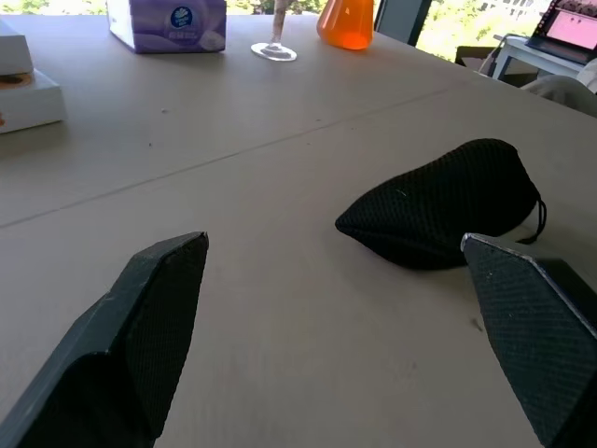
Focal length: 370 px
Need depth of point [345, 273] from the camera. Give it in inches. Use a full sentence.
In this image, the depth of point [345, 273] is roughly 8.1 inches.

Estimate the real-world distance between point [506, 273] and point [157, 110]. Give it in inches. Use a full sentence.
The vector from point [506, 273] to point [157, 110] has a length of 12.2 inches.

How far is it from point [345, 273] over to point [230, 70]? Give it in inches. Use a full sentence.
Taking depth into account, point [345, 273] and point [230, 70] are 12.7 inches apart.

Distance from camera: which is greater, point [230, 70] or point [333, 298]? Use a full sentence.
Ranking point [230, 70] and point [333, 298] by depth, the farther comes out as point [230, 70].

